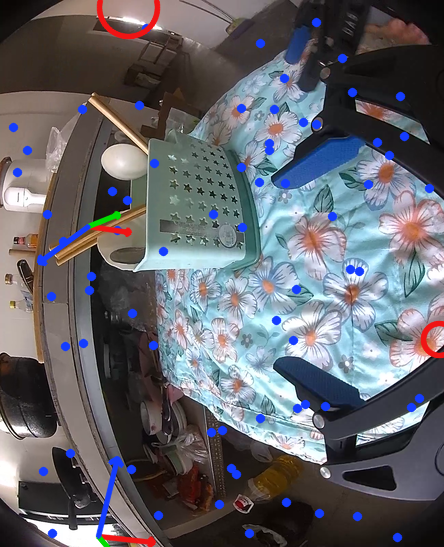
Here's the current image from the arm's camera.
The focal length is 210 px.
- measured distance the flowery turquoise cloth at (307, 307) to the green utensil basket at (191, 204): 16 cm
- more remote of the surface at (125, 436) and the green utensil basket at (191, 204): The surface at (125, 436)
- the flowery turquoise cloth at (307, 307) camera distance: 20 cm
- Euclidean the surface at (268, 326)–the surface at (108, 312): 75 cm
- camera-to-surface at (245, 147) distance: 27 cm
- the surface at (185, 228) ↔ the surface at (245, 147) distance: 17 cm
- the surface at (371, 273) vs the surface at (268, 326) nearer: The surface at (371, 273)
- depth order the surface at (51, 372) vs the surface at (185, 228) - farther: The surface at (51, 372)
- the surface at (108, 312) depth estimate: 77 cm
